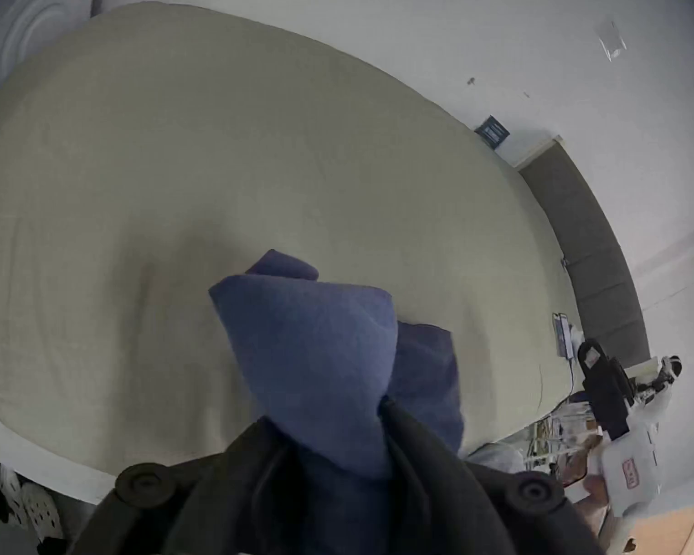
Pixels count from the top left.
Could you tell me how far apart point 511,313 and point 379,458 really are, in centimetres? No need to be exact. 56
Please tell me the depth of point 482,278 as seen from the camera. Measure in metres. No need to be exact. 0.48
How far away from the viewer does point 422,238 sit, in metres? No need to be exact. 0.42
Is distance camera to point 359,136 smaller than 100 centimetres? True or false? true
